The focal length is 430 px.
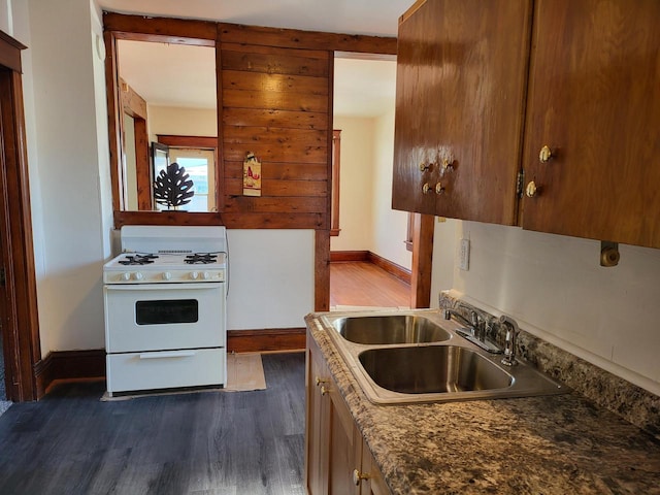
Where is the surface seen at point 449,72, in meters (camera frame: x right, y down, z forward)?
(0.32, -0.47, 1.15)

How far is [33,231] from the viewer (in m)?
2.80

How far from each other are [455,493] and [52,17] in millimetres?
3483

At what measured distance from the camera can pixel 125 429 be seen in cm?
250

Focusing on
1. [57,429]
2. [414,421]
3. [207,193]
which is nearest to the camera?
[414,421]

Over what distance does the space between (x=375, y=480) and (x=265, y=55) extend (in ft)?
10.6

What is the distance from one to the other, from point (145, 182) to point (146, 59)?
214 cm

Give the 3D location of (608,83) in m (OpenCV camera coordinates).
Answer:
(0.44, -0.26, 0.68)

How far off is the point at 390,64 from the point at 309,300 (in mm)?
2388

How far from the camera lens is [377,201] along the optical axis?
24.2 ft

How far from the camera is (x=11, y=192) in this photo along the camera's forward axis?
8.59 ft

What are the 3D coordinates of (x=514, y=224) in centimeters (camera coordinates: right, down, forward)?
(40, -5, 92)

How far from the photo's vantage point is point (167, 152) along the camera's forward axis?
20.9 feet

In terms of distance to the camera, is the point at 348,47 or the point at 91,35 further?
the point at 348,47

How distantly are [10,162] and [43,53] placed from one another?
2.65ft

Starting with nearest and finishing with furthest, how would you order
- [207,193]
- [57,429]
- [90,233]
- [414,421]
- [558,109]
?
[558,109] < [414,421] < [57,429] < [90,233] < [207,193]

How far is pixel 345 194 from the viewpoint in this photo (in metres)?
7.55

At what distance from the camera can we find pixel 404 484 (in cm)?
76

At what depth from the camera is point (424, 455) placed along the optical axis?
0.83 metres

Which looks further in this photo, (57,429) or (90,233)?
(90,233)

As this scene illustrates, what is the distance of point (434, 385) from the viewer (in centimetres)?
144

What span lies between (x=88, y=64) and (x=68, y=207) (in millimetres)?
977

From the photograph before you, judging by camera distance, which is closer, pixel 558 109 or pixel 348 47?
pixel 558 109
